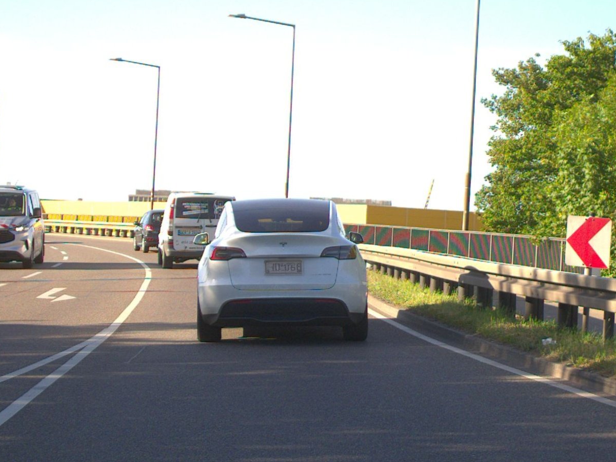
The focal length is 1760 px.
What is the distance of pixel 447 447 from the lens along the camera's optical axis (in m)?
11.4

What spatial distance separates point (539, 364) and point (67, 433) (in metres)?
6.01

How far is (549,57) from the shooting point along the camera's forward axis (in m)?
42.5

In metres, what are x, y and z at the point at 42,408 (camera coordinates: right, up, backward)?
(-2.03, -1.35, -13.52)

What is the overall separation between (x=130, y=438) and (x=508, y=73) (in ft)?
107

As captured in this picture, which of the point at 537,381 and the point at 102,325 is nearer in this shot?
the point at 537,381

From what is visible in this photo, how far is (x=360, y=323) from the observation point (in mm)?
18813

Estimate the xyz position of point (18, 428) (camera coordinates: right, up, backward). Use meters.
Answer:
(-2.02, -1.37, -12.31)

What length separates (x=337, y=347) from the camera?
19.4 meters

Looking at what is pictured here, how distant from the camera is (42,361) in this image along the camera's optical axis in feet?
58.2

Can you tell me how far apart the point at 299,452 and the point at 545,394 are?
4018mm

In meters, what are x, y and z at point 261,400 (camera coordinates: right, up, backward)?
(-0.37, -1.35, -14.16)

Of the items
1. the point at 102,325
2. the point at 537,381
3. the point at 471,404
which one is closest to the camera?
the point at 471,404

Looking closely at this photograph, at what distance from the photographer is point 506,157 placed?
43006mm

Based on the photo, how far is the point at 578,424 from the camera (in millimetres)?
12502

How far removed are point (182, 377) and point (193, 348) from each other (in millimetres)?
3332

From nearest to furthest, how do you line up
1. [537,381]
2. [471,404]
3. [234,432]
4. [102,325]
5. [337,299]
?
[234,432], [471,404], [537,381], [337,299], [102,325]

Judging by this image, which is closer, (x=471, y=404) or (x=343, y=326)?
(x=471, y=404)

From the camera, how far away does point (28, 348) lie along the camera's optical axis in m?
19.3

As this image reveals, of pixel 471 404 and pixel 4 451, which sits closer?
pixel 4 451

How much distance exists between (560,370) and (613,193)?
42.9 feet

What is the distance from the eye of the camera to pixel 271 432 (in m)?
12.2

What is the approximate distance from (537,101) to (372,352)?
25627 millimetres
